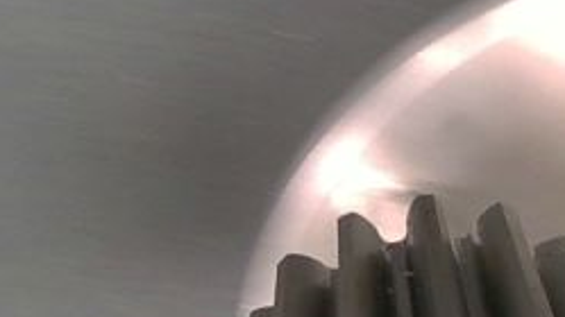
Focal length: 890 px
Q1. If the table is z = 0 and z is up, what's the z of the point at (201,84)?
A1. 0.0 centimetres

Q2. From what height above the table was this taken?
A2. 11.7 centimetres

